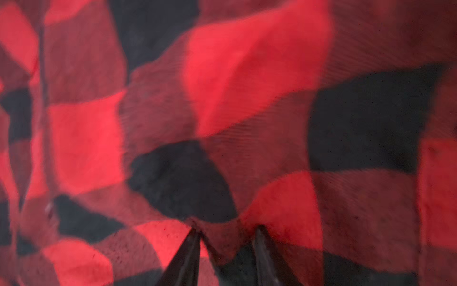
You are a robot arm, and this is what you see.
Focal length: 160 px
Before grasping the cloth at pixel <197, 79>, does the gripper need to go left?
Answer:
Yep.
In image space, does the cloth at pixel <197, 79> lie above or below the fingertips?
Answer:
In the frame, the cloth at pixel <197, 79> is above the fingertips.
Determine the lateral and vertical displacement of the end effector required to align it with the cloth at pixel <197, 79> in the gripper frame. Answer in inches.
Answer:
Move 0.5 in left and 3.1 in up.
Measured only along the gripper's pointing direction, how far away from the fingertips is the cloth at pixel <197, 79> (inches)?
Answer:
Close to 0.8 in.
